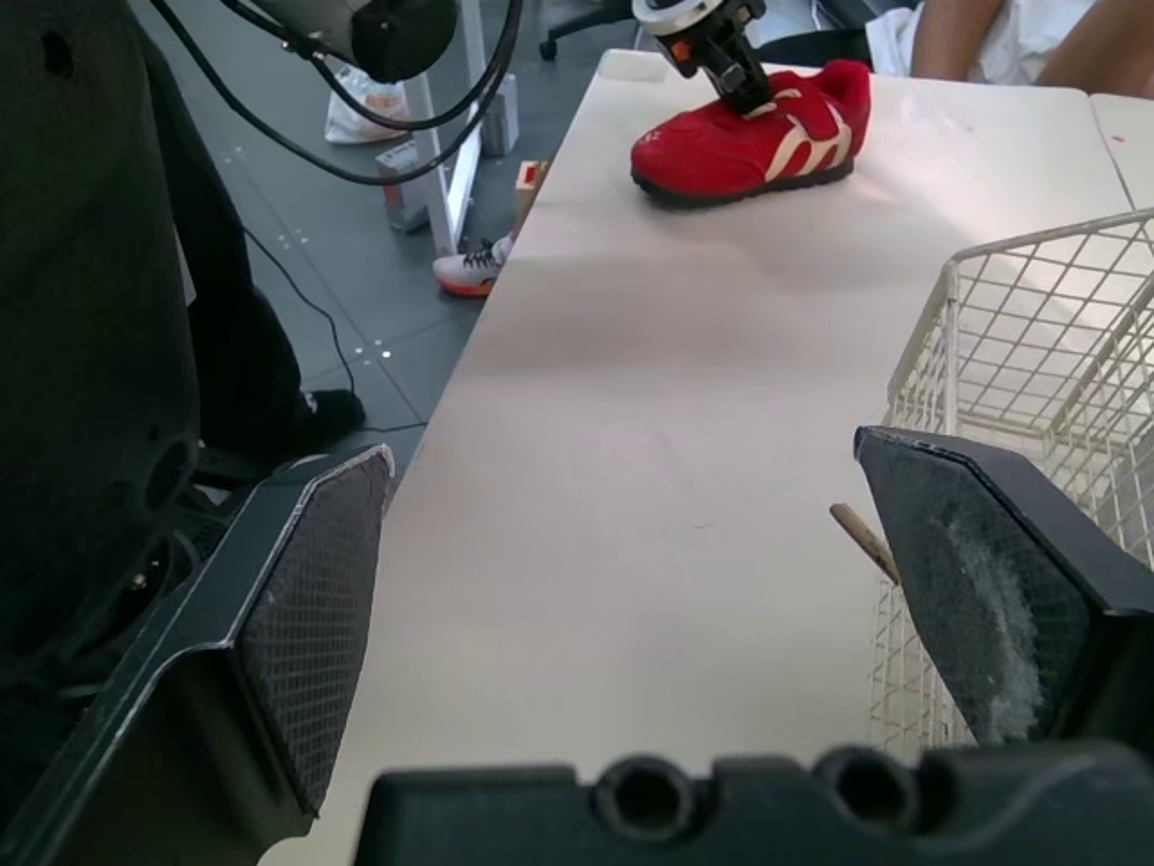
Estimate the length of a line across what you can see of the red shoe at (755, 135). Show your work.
Real size ~ 15.3 cm
Opposite edges: (631, 160), (868, 114)
Apparent size = sqrt((868 - 631)**2 + (160 - 114)**2) = 241 px
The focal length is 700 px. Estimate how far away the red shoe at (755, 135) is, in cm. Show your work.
Depth = focal length * real size / apparent size = 700 * 15.3 / 241 = 44.4 cm
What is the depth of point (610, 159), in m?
0.49
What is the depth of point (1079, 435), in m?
0.31
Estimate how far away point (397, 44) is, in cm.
34.5
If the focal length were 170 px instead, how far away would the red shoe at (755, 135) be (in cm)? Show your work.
Depth = focal length * real size / apparent size = 170 * 15.3 / 241 = 10.8 cm
